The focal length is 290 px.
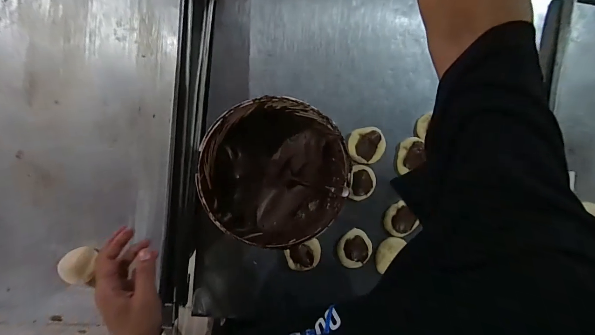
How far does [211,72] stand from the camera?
0.567m

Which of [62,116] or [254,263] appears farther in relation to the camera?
[254,263]

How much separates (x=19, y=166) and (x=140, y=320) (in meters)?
0.341

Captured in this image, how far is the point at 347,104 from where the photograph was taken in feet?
1.974

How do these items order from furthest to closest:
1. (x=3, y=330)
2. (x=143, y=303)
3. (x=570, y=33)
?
(x=570, y=33) > (x=3, y=330) > (x=143, y=303)

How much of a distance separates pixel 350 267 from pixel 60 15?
0.676 meters

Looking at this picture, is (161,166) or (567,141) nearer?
(161,166)

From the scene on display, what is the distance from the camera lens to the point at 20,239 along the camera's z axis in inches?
18.40

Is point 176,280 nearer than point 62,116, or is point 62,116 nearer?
point 62,116

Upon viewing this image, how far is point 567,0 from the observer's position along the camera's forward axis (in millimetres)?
597

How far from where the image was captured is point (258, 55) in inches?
22.40

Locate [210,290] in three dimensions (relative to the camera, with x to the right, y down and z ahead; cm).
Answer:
(-17.6, 24.9, 58.4)

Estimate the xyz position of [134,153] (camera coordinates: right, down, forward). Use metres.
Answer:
(-0.266, -0.022, 0.468)

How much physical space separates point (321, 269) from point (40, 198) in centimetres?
49.7

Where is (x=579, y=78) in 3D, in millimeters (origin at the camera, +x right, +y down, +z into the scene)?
(607, -191, 619)

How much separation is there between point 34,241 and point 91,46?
33.0 cm

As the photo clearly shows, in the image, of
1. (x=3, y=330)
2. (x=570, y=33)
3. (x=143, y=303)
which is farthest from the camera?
(x=570, y=33)

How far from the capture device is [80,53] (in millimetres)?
462

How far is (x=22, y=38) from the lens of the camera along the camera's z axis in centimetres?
45.1

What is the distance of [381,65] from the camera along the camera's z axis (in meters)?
0.602

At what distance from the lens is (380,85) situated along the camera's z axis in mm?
607

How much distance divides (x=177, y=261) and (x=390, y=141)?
1.597 feet

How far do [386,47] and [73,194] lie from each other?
2.099 feet
